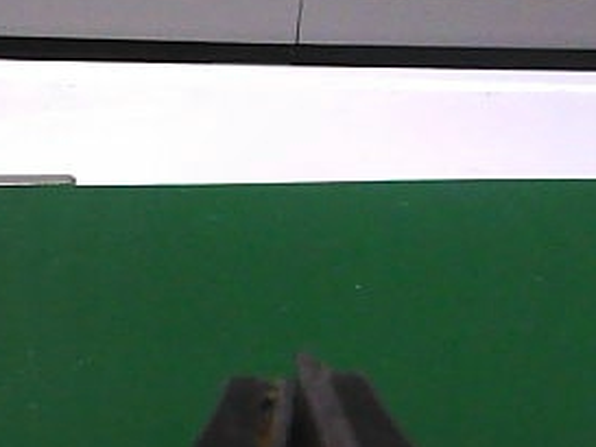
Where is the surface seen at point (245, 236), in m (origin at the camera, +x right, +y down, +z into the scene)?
(-0.019, 0.005, 0.382)

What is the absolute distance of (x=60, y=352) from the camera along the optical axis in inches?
13.17

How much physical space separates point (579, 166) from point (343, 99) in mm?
127

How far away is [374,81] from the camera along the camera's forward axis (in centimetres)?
58.6

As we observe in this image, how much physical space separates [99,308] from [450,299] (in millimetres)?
118

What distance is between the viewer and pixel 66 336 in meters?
0.339

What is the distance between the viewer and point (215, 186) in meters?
0.401

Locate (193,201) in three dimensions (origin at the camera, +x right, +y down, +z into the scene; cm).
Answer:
(-3.9, -0.8, 39.3)

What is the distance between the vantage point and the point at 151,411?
320 mm

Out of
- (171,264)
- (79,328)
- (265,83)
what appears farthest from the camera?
(265,83)

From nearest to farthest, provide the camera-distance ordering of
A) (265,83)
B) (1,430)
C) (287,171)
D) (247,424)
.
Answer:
(247,424), (1,430), (287,171), (265,83)

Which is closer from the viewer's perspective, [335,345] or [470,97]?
[335,345]

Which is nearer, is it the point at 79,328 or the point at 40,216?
the point at 79,328

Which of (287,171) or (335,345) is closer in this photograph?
(335,345)

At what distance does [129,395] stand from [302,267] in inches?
3.15

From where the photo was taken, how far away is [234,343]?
0.343 metres

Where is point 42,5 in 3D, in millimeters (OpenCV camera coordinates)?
(-135, -115, 562)

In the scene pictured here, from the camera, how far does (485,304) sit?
365mm

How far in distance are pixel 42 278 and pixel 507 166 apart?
0.267m

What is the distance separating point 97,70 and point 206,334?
269mm

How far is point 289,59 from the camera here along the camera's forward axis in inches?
23.44

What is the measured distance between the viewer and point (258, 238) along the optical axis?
0.381 metres

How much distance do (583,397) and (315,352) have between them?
0.279 feet
